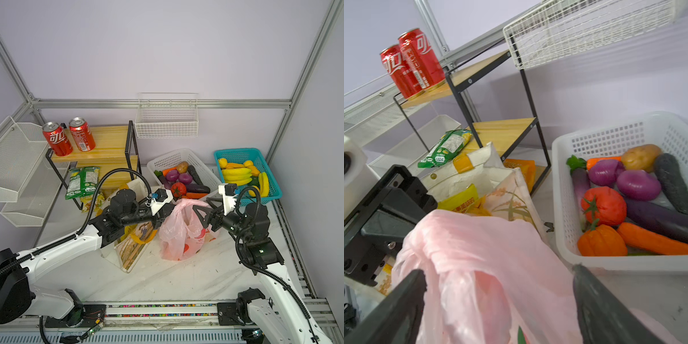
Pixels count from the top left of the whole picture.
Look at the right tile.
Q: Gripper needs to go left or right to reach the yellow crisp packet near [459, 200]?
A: left
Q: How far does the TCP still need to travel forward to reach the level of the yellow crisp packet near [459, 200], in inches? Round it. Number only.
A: 10
